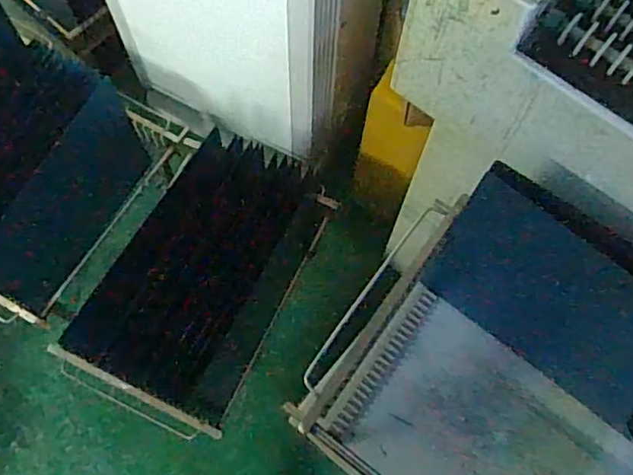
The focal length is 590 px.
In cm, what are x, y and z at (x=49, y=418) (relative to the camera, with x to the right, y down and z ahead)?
(-70.0, 47.4, 153.5)

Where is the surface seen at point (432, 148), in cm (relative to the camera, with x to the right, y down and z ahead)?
(19.6, -15.1, 99.1)

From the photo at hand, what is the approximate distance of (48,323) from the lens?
1519 mm

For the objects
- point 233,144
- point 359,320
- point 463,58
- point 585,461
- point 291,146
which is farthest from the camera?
point 291,146

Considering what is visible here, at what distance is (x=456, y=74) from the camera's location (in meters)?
0.795

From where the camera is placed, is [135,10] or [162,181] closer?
[135,10]

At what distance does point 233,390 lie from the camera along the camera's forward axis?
4.836ft

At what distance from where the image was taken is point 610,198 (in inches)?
30.43

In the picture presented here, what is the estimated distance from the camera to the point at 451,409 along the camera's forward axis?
1.066 metres

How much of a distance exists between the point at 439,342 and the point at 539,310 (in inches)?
7.37

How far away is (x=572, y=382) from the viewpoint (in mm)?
1038

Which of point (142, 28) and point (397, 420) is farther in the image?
point (142, 28)

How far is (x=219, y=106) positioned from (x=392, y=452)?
1100 millimetres

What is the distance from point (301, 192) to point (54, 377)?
0.828m

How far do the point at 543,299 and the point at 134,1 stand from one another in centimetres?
117.6

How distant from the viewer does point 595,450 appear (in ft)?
3.372

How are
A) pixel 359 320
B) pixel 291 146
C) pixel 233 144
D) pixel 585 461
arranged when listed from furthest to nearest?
pixel 291 146
pixel 233 144
pixel 585 461
pixel 359 320

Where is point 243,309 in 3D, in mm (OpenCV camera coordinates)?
(-189, 185, 1505)

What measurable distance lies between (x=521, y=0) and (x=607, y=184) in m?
0.275

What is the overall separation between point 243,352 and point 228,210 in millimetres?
364

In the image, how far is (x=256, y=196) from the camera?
1.482m

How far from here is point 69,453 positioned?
1516mm
